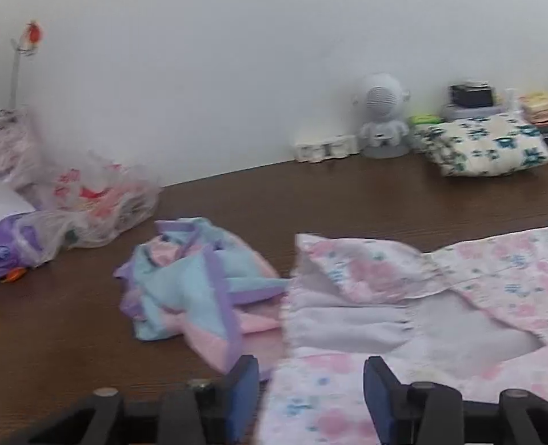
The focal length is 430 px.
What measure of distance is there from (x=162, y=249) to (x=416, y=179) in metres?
0.33

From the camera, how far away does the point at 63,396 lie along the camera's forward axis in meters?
0.30

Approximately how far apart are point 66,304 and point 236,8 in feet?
1.67

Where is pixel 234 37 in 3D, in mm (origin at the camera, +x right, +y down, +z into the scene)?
(-69, -304, 651)

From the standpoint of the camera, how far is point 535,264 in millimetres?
292

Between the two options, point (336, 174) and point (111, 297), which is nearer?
point (111, 297)

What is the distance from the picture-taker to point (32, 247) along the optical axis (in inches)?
20.81

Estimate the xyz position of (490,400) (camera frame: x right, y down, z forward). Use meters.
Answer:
(0.123, 0.100, 0.204)

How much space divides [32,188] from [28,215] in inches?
5.29

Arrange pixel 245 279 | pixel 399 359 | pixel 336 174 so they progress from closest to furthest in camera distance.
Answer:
pixel 399 359
pixel 245 279
pixel 336 174

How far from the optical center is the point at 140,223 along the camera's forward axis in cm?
60.5

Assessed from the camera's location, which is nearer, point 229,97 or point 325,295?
point 325,295

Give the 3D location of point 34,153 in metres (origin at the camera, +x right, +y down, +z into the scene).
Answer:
(-0.425, -0.129, 0.661)

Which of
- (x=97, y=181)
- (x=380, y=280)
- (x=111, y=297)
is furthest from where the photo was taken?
(x=97, y=181)

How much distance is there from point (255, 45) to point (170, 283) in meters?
0.46

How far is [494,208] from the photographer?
1.384 feet

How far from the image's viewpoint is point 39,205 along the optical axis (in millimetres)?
590

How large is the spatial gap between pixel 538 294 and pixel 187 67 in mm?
619

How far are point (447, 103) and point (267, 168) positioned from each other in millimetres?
327

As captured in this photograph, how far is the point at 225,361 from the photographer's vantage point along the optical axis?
0.29 m

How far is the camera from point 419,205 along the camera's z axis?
1.521 feet

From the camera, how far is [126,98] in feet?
2.31
